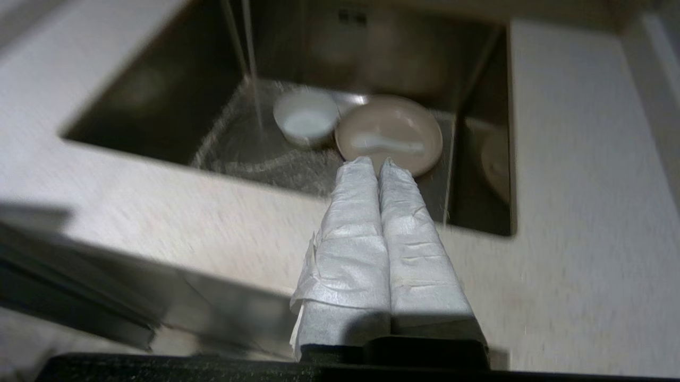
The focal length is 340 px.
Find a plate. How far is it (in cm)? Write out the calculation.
Position in the image: (390, 137)
Endpoints: (334, 133), (443, 137)
Span in pixels = √((443 - 334)² + (137 - 133)²) = 109 px
Physical span ≈ 18.8 cm
Depth = focal length · physical span / span in pixels = 340 · 18.8 / 109 = 58.6 cm
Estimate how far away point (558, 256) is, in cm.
29.2
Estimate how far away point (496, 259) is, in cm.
28.7
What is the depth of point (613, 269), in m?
0.288
